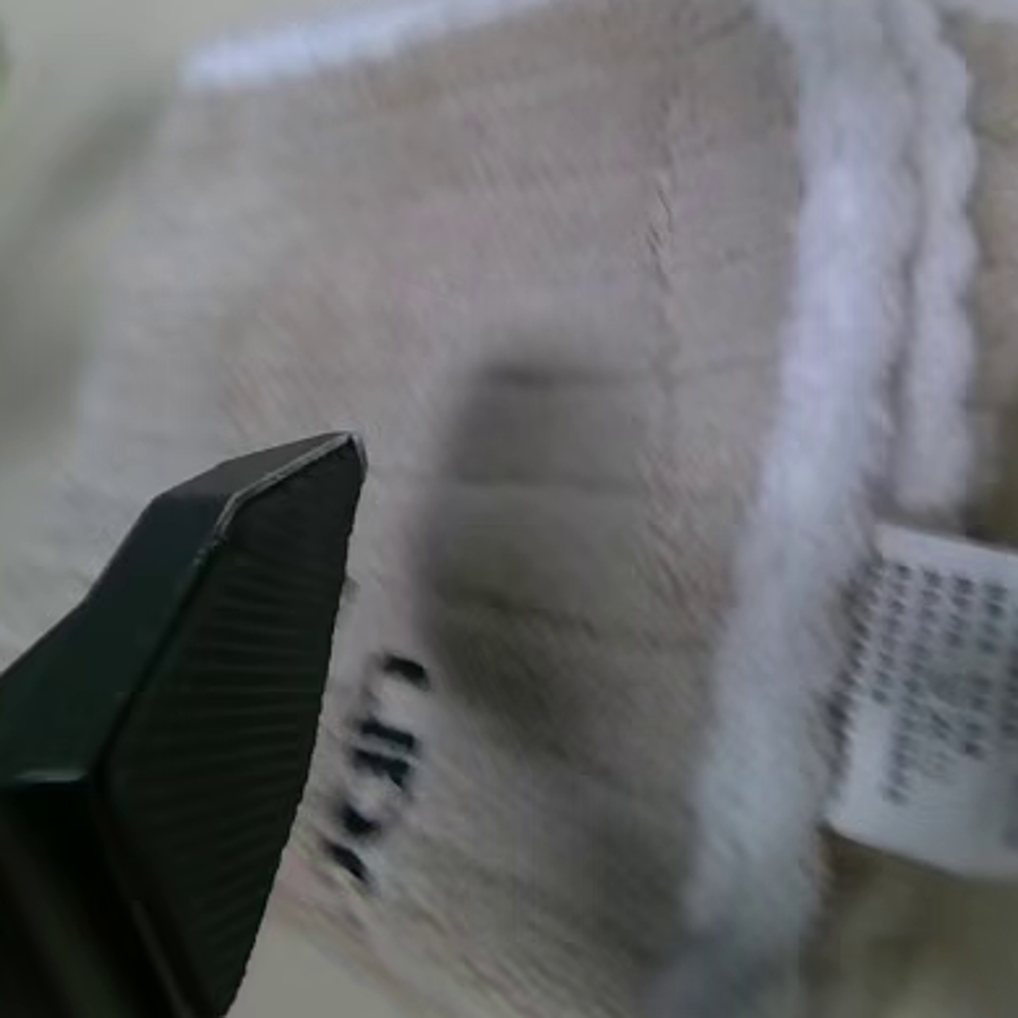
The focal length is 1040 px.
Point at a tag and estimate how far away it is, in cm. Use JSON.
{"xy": [985, 687], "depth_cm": 8.7}
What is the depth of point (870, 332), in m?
0.101
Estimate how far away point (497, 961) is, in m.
0.103
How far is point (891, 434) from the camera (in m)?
0.098
